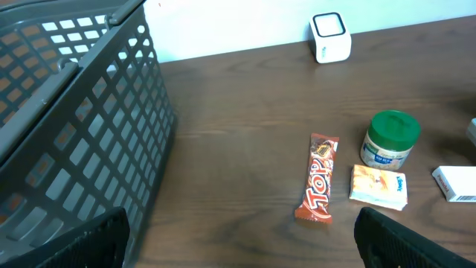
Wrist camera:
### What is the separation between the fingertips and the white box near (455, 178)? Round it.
The white box near (455, 178) is 17in away.

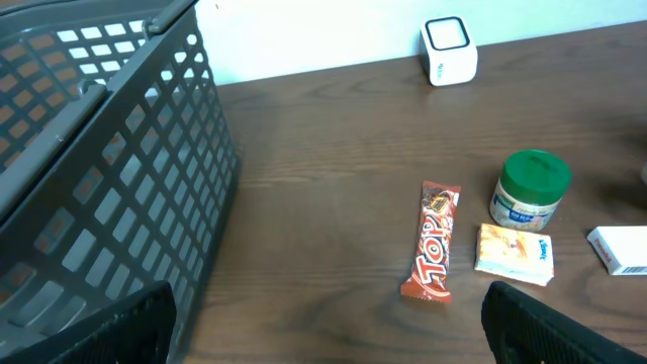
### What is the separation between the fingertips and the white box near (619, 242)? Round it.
The white box near (619, 242) is 17in away.

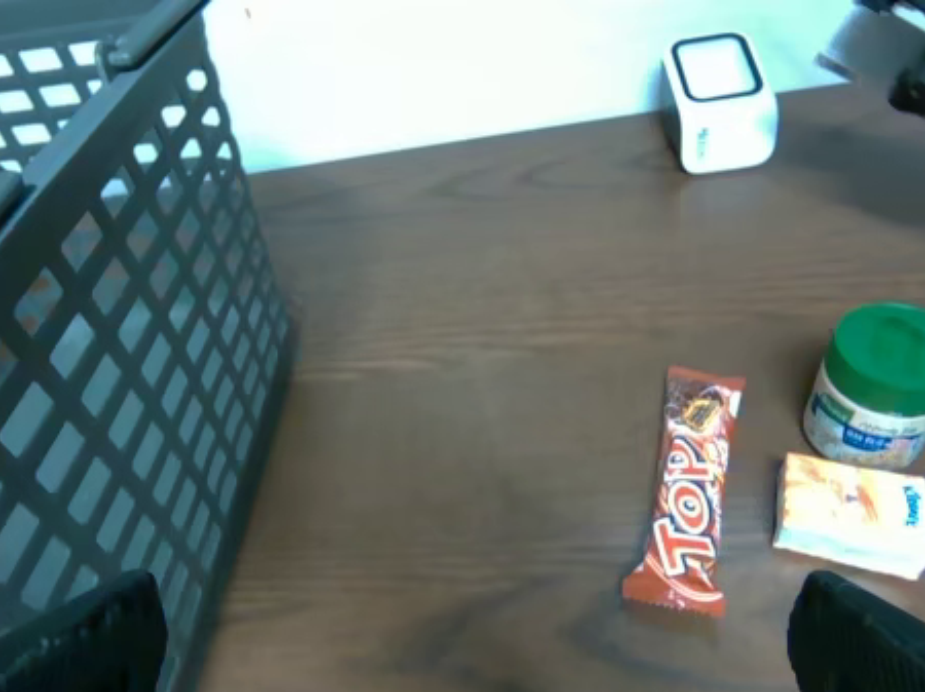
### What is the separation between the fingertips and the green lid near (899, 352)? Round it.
The green lid near (899, 352) is 14in away.

